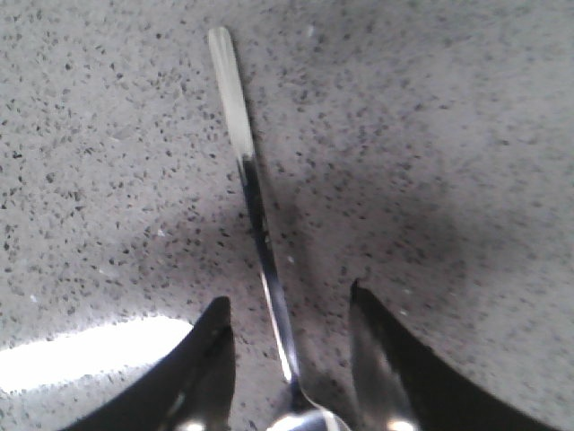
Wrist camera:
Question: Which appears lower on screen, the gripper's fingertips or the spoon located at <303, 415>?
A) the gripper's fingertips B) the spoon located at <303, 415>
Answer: B) the spoon located at <303, 415>

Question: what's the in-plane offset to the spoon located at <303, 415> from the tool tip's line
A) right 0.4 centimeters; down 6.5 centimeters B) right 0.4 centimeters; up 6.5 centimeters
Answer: A) right 0.4 centimeters; down 6.5 centimeters

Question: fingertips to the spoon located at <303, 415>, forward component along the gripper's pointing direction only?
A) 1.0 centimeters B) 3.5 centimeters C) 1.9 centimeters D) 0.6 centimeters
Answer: B) 3.5 centimeters

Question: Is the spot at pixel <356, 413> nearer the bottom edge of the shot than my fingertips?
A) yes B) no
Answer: A) yes

